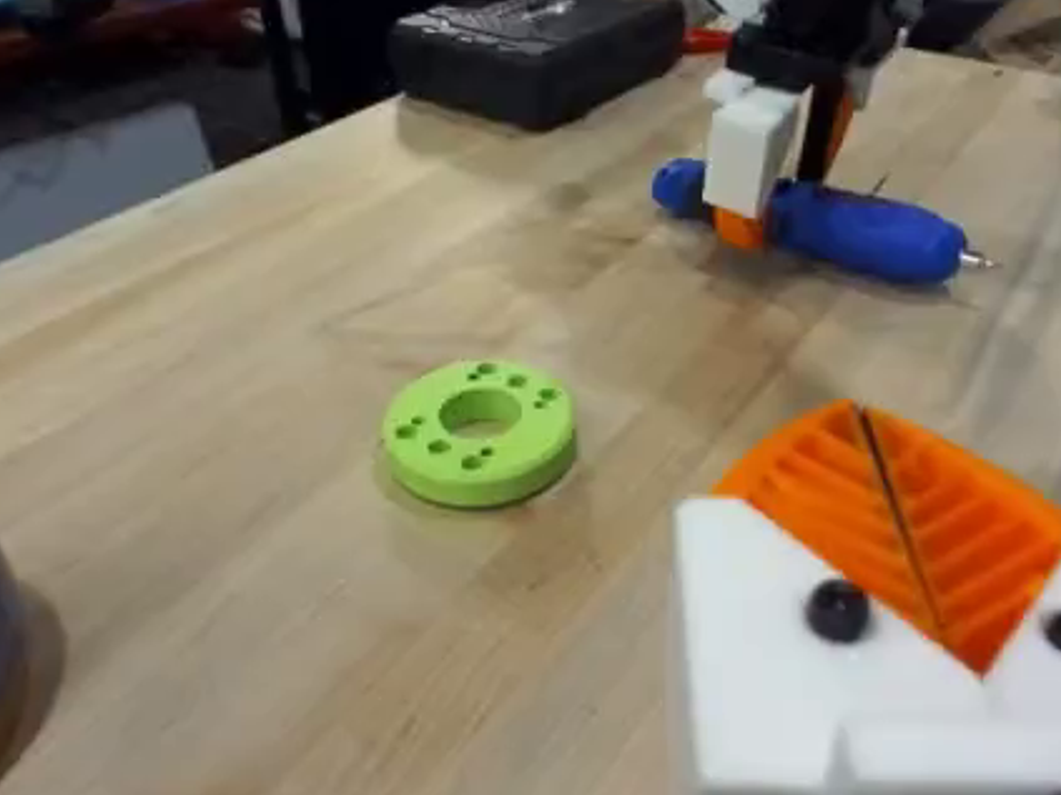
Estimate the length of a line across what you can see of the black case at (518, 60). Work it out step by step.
True span ≈ 25.8 cm
Edge pixels: (409, 93), (680, 12)
Apparent span = √((680 - 409)² + (93 - 12)²) = 283 px
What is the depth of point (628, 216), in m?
0.625
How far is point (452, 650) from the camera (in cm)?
34.3
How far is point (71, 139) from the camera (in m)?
1.383
